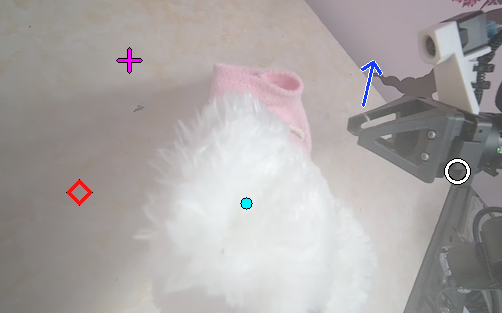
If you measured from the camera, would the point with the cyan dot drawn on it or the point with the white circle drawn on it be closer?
the point with the cyan dot drawn on it
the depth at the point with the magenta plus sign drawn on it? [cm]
about 34.5 centimetres
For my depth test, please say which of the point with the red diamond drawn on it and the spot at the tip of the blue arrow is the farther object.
the spot at the tip of the blue arrow
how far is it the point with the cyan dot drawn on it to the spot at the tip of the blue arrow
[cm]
about 75.6 centimetres
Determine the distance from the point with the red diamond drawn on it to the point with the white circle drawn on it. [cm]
about 35.9 centimetres
